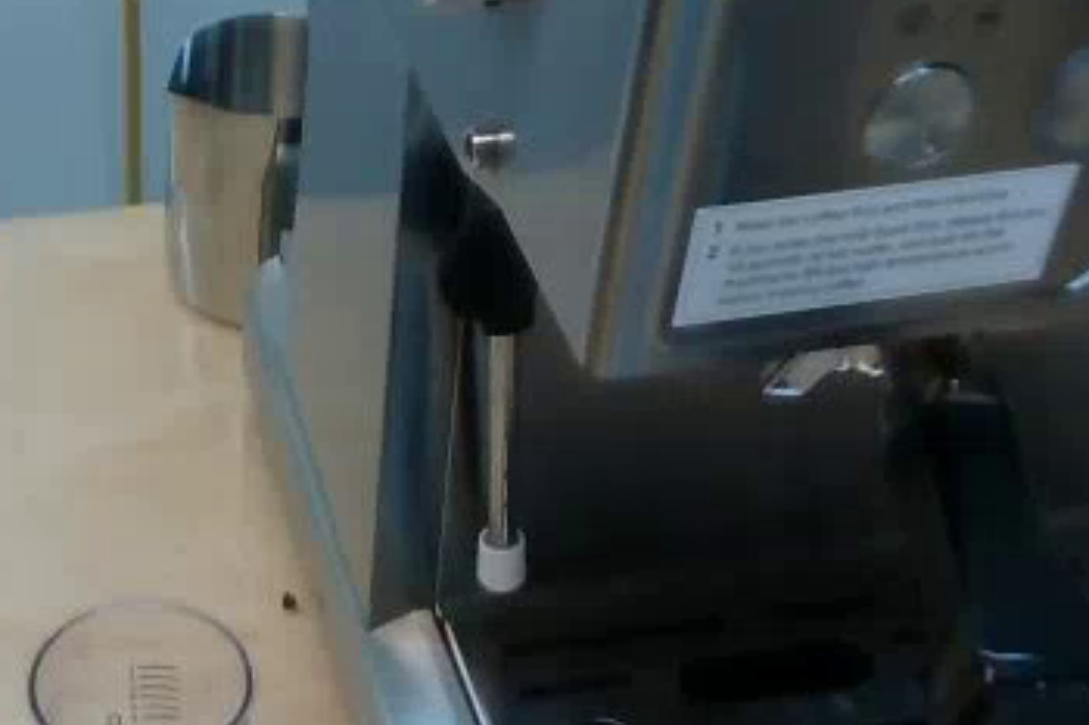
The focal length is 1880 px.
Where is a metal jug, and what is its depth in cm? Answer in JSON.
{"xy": [234, 157], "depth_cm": 66.9}
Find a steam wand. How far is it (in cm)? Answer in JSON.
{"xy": [499, 427], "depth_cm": 47.2}
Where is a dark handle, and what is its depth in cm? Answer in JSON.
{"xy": [1003, 583], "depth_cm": 33.9}
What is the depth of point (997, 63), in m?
0.306
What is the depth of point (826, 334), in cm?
34.0
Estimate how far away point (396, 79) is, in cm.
43.9
